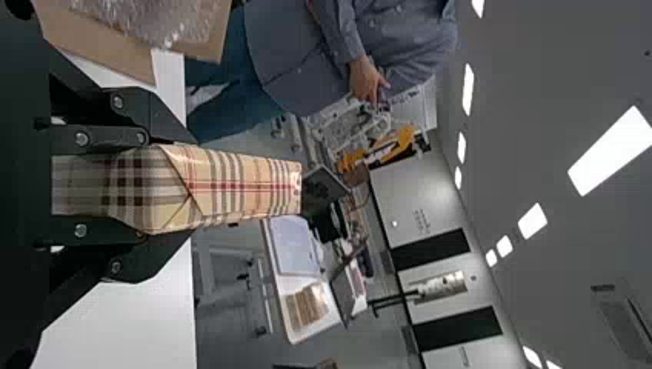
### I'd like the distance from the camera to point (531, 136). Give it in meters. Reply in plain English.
The camera sees point (531, 136) at a depth of 3.89 m.

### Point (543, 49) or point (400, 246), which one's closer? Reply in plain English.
Between point (400, 246) and point (543, 49), the lens is nearest to point (543, 49).

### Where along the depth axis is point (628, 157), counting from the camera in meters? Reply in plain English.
The scene depth at point (628, 157) is 2.30 m.

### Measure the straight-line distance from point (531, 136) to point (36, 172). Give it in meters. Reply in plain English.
Measured in 3D, the distance from point (531, 136) to point (36, 172) is 4.54 m.

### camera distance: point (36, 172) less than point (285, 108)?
yes

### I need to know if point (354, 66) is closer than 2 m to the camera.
yes

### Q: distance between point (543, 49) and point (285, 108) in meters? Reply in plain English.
As the crow flies, point (543, 49) to point (285, 108) is 3.00 m.

